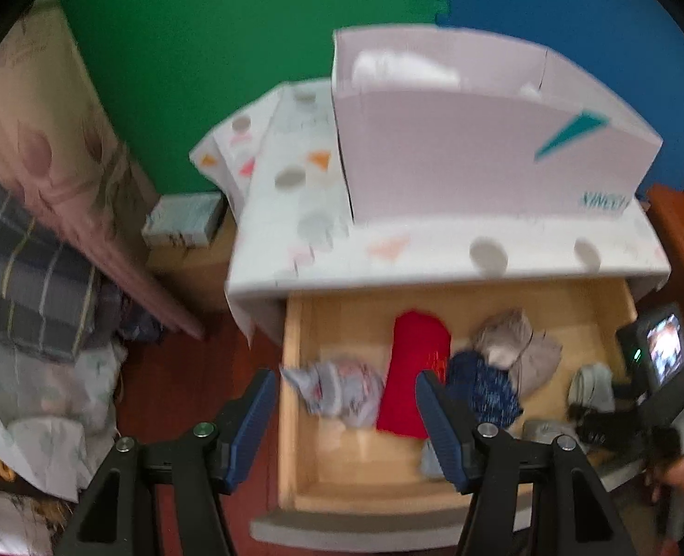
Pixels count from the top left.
In this image, the depth of the white cardboard box at (479, 157) is roughly 0.16 m.
In camera coordinates, the spot at (190, 415) has a depth of 0.59 m.
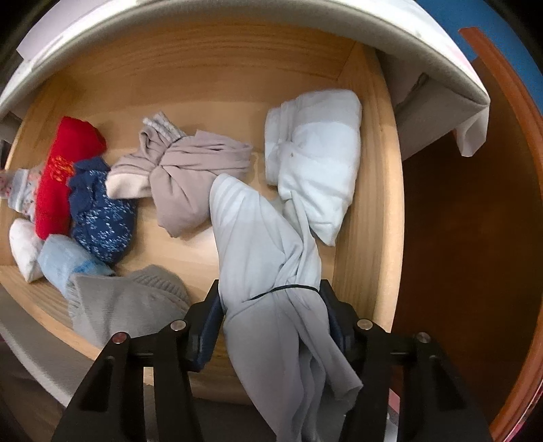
In this image, the depth of the bunched pale grey underwear at (251, 231) is roughly 0.10 m.
In camera coordinates, the spot at (172, 335) has a depth of 0.07 m.
